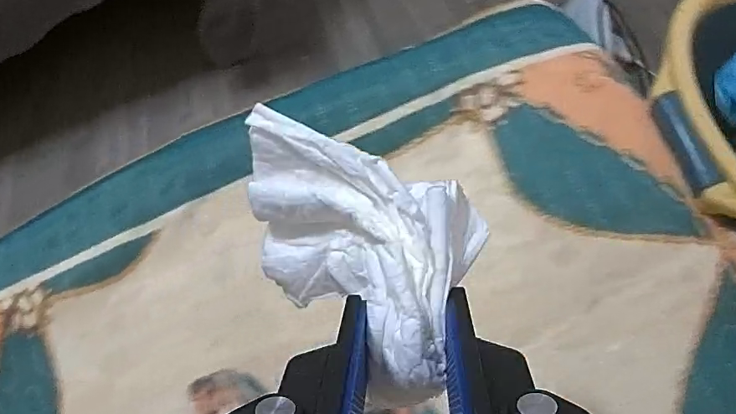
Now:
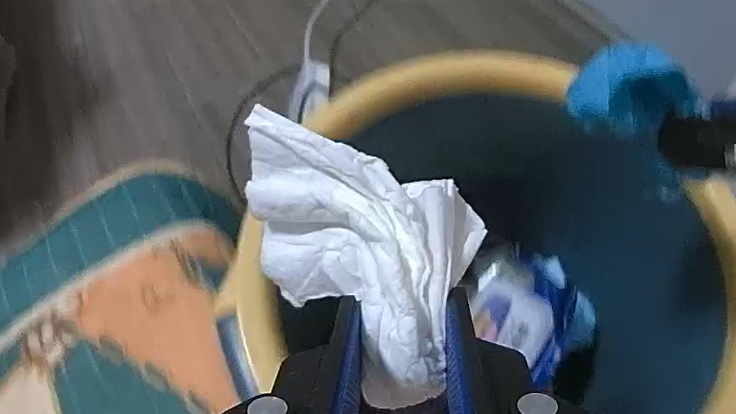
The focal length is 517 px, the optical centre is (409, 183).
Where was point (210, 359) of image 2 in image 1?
[642, 131]
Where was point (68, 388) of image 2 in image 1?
[508, 139]
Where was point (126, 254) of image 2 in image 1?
[555, 51]
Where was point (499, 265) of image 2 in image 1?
out of view
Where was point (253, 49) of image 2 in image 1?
out of view
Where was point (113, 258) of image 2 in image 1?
[545, 52]
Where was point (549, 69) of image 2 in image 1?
out of view
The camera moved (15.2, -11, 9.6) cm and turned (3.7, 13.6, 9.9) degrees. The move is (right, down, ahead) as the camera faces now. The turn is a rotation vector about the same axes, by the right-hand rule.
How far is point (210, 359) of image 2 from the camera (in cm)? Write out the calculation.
Same point in image 1: (642, 131)
Lens distortion: too large to triangulate
Estimated depth ~ 21.4 cm
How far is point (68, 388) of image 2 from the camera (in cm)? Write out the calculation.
Same point in image 1: (508, 139)
Lens distortion: too large to triangulate
Estimated depth ~ 19.9 cm
